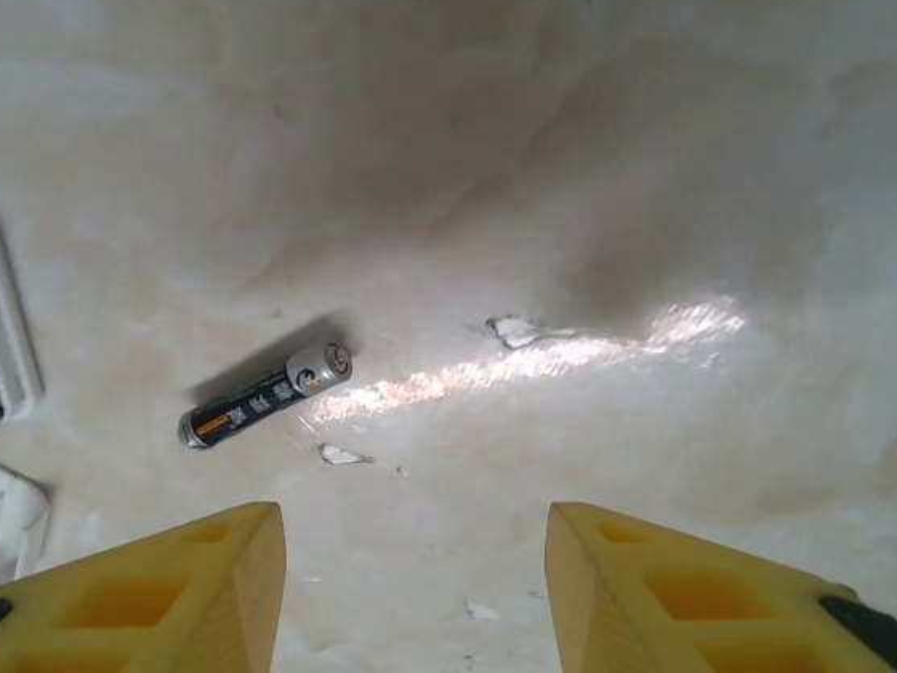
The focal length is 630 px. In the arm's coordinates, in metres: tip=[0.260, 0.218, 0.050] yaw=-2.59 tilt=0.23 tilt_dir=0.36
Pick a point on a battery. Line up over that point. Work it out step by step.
Battery: pixel (321, 367)
Where the gripper would land: (458, 389)
Gap right in the image ≈ -0.026 m
Gap up in the image ≈ 0.008 m
Image right, in the arm's axes = (cos(yaw), sin(yaw)) = (cos(-2.59), sin(-2.59)) = (-0.852, -0.524)
Image up, in the arm's axes = (-sin(yaw), cos(yaw)) = (0.524, -0.852)
Move = gap right · image right + gap up · image up = -0.026 · (-0.852, -0.524) + 0.008 · (0.524, -0.852) = (0.026, 0.007) m
New position = tip + move = (0.260, 0.218) + (0.026, 0.007) = (0.286, 0.225) m
Length of the move = √(0.026² + 0.007²) = 0.027 m
Already lined up (within 0.02 m)? 0.027 ≥ 0.02, so no
